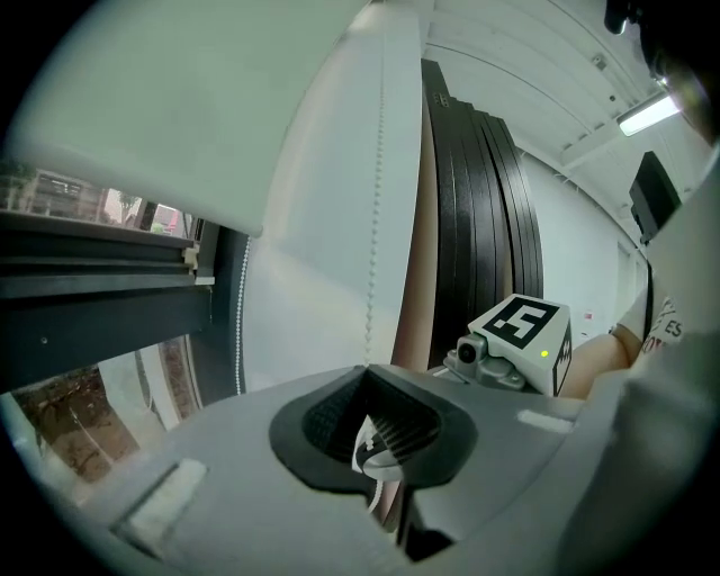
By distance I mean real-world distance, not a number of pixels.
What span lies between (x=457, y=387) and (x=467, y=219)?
0.323 meters

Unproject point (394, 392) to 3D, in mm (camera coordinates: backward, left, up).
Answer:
(-76, -17, -54)

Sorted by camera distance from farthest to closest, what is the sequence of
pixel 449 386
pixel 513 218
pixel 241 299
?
1. pixel 513 218
2. pixel 241 299
3. pixel 449 386

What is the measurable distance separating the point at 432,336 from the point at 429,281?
4.01 inches

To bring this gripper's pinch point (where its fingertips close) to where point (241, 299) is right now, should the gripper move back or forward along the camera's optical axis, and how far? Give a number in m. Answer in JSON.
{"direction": "forward", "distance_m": 0.132}

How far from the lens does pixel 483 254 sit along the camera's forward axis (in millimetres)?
381

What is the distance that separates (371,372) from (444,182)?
352 millimetres

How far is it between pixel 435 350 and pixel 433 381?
246mm

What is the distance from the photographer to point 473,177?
0.374 meters

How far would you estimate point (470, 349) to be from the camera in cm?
13.0

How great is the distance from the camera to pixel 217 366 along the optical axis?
0.753ft

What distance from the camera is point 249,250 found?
0.822ft

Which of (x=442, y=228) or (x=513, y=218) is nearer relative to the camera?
(x=442, y=228)

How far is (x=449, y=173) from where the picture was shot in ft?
0.926

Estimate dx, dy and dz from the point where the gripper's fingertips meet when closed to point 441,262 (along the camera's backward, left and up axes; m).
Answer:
(-0.177, -0.136, 0.093)

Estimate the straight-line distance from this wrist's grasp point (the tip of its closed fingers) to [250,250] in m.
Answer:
0.265

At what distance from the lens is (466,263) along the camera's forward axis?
0.946 ft

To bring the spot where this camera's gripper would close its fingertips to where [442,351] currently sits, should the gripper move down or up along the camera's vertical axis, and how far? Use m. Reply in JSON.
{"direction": "down", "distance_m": 0.074}

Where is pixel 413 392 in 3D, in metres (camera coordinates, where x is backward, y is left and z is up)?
(-0.069, -0.024, -0.050)

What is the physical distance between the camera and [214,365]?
0.228 meters

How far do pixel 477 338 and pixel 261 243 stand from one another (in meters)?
0.314

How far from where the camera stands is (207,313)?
0.698ft

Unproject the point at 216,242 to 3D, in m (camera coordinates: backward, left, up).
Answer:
(-0.201, 0.213, 0.062)

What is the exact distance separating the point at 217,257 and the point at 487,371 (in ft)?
1.184

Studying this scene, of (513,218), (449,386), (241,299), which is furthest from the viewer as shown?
(513,218)

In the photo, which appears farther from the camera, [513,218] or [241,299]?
[513,218]

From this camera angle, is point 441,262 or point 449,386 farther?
point 441,262
